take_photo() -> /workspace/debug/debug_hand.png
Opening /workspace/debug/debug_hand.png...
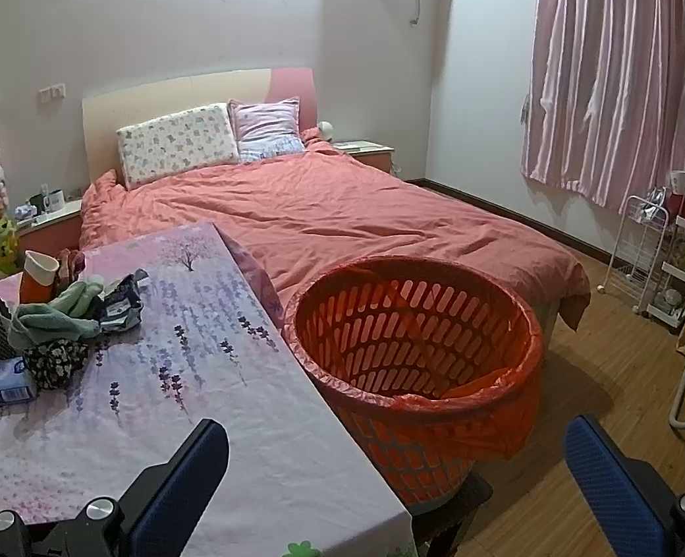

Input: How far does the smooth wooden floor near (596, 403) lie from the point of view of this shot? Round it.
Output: It's roughly 110 centimeters from the lens.
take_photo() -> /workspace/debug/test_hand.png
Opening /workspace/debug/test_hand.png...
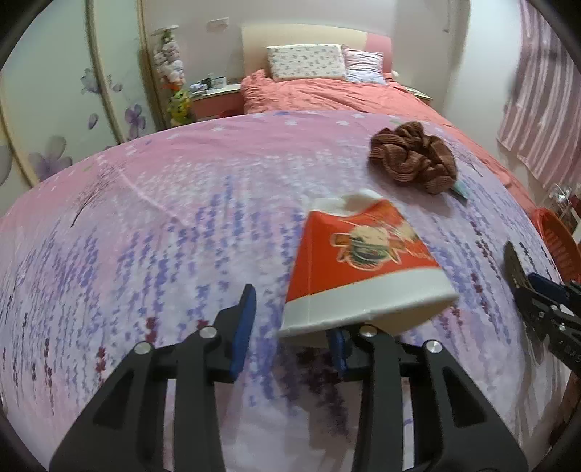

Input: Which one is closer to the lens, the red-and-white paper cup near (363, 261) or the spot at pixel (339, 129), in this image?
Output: Should be the red-and-white paper cup near (363, 261).
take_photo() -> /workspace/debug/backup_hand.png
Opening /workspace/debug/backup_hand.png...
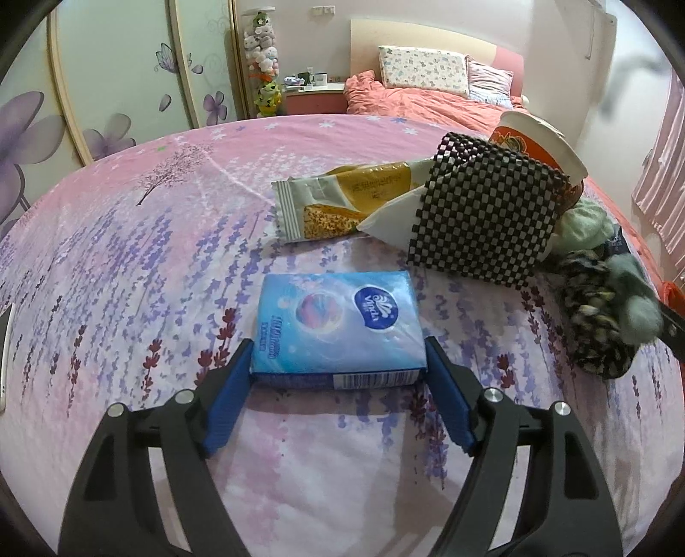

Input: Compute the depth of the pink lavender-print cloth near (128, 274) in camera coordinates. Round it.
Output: Maybe 15 centimeters.
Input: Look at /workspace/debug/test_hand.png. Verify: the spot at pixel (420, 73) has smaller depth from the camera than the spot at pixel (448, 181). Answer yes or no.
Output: no
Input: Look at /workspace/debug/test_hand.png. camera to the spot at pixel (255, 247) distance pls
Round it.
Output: 16 centimeters, roughly.
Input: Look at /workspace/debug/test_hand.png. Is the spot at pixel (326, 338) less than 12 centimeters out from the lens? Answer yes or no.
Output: yes
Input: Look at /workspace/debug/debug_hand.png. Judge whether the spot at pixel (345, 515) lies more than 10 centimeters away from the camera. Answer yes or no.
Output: yes
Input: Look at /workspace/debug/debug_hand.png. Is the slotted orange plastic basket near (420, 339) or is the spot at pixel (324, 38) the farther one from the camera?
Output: The spot at pixel (324, 38).
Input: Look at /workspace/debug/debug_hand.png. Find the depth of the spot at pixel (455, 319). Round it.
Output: Close to 51 centimeters.
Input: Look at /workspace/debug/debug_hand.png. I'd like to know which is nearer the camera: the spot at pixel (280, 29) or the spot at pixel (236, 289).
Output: the spot at pixel (236, 289)
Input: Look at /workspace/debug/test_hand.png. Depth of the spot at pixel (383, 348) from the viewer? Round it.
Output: Roughly 7 centimeters.
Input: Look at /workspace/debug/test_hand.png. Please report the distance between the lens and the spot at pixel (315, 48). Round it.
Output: 136 centimeters from the camera.
